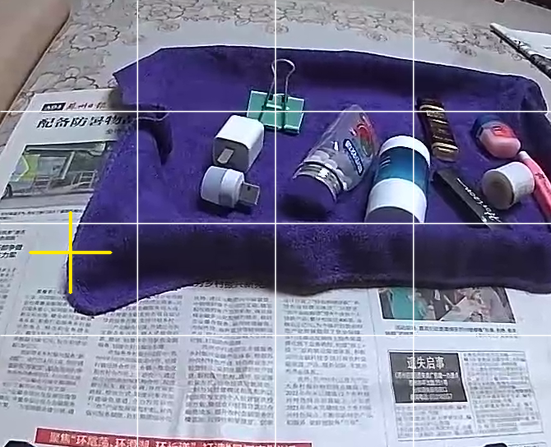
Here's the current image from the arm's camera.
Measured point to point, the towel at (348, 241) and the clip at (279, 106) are 0.148 meters apart.
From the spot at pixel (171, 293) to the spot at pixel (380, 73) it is 0.270 meters.
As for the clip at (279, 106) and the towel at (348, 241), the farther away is the clip.
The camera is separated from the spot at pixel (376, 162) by 0.361 meters.
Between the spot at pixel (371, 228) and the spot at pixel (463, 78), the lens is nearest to the spot at pixel (371, 228).
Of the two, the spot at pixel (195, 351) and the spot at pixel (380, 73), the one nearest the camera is the spot at pixel (195, 351).
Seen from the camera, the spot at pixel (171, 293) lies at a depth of 0.274 meters.
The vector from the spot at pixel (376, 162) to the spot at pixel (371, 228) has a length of 0.102 meters.
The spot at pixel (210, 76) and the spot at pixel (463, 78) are 0.222 meters apart.
